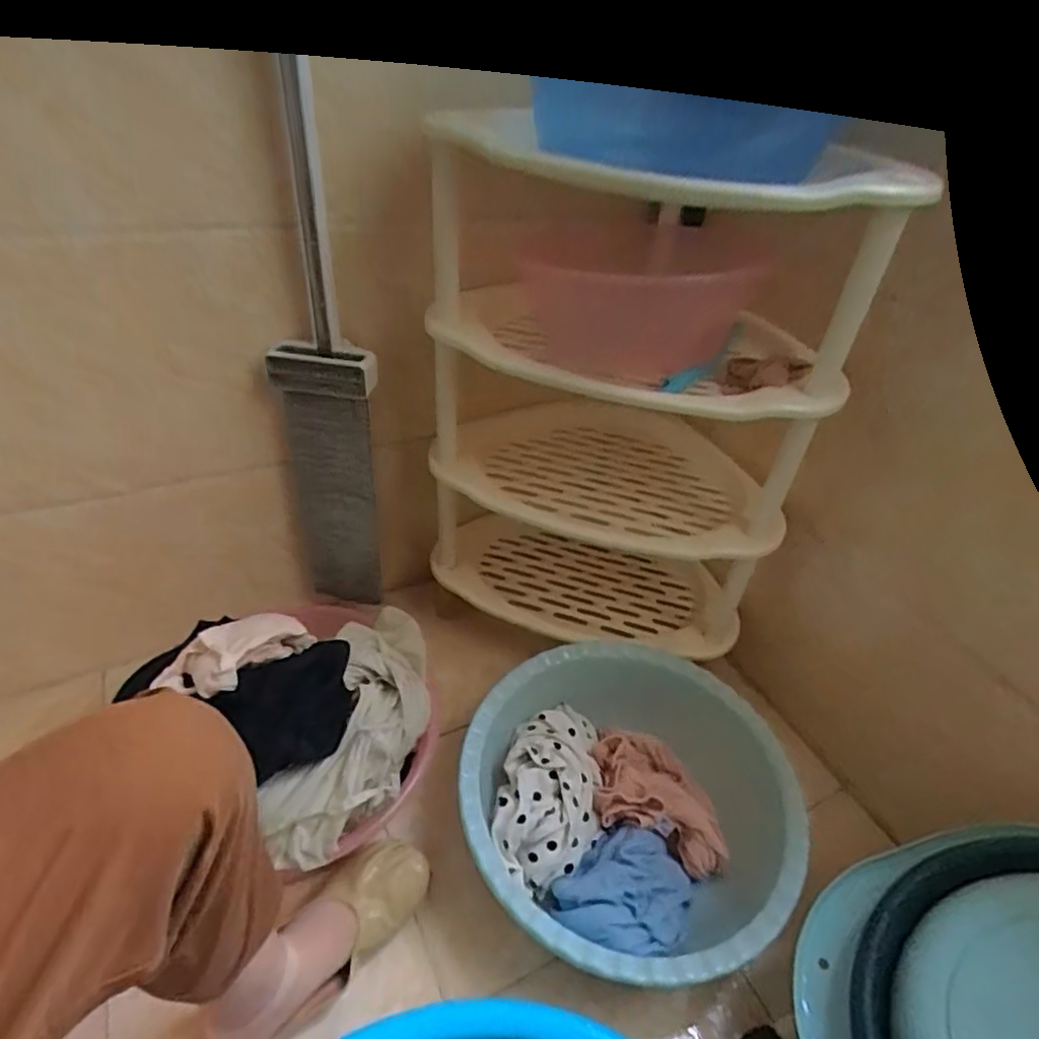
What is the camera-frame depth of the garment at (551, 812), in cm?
74.3
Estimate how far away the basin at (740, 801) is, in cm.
73.6
